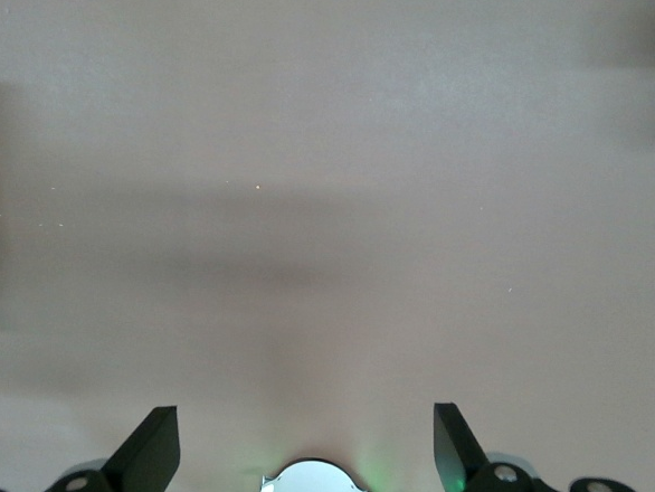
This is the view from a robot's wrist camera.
The camera depth at pixel (453, 396) is 67.1 centimeters.
The photo places pixel (438, 107) at a depth of 56.7 centimeters.
The estimated depth of pixel (282, 77) from the camera is 57.8 centimeters.
